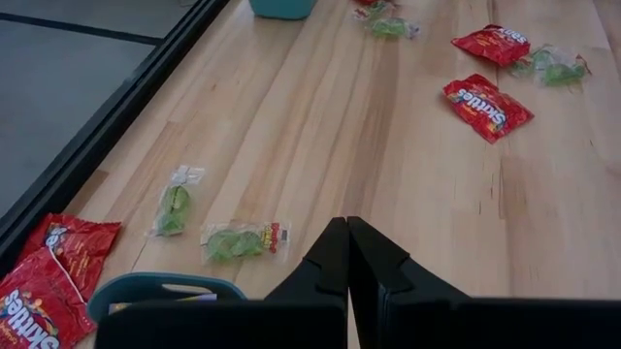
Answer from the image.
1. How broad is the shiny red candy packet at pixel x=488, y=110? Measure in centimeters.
About 8.0 centimeters
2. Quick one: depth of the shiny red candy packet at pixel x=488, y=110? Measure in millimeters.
About 327 millimeters
